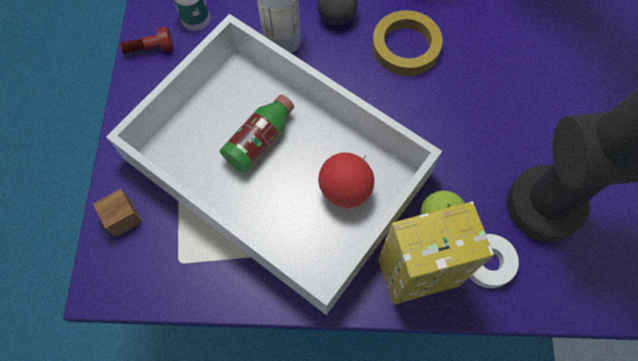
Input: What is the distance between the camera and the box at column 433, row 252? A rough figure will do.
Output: about 60 centimetres
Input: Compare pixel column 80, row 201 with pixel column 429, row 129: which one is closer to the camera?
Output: pixel column 429, row 129
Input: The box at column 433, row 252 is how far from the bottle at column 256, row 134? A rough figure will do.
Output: about 32 centimetres
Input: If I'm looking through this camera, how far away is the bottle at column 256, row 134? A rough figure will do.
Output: about 79 centimetres
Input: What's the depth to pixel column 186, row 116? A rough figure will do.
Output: about 86 centimetres
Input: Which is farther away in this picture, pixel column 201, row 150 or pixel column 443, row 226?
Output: pixel column 201, row 150
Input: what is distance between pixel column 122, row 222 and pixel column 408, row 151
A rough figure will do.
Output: about 41 centimetres
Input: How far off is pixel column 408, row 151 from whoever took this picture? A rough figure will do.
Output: about 79 centimetres
